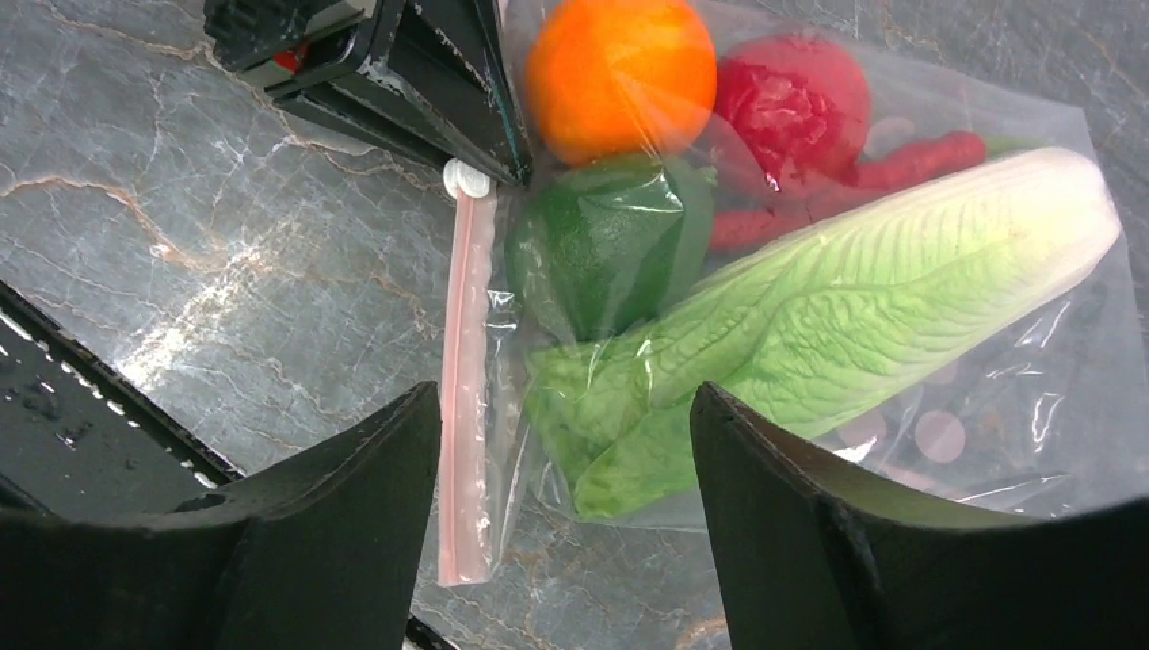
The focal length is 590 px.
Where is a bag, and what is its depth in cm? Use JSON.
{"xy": [808, 229], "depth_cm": 22.8}
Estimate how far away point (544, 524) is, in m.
0.26
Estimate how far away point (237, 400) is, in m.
0.23
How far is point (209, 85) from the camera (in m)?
0.23
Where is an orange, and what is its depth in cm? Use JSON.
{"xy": [619, 57], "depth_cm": 20.2}
